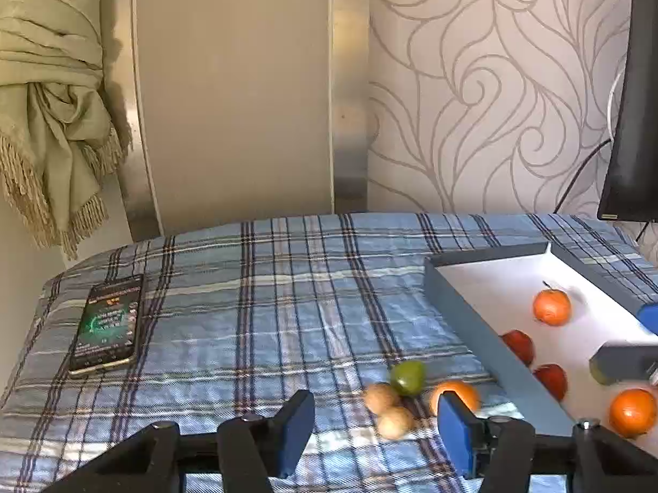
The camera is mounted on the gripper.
**The small green fruit at x=409, y=375 is fixed in place; which horizontal direction should the phone be shifted to reach it?**
right

**Given a maximum jaw aperture of 2 in, is the small green fruit at x=409, y=375 too wide to be grasped between the jaws? Yes or no?**
no

